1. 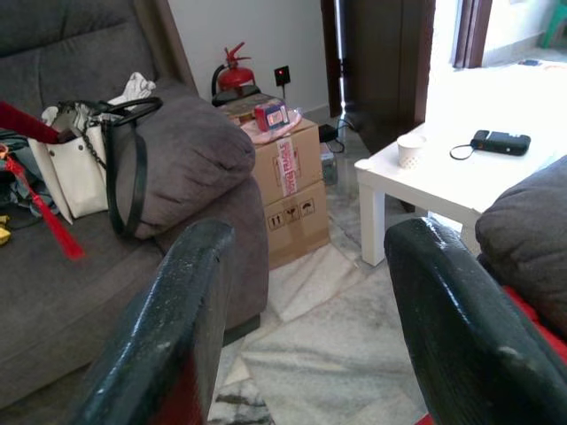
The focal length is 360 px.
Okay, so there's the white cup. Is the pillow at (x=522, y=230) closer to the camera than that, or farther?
closer
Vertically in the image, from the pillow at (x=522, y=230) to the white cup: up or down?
up
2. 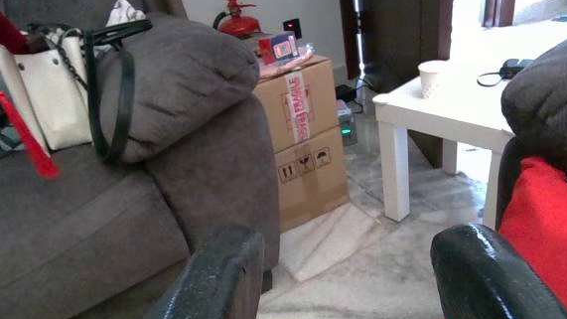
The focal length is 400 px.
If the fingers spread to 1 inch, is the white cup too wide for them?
Yes
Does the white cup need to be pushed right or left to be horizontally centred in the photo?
left
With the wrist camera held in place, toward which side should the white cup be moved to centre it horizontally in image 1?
left
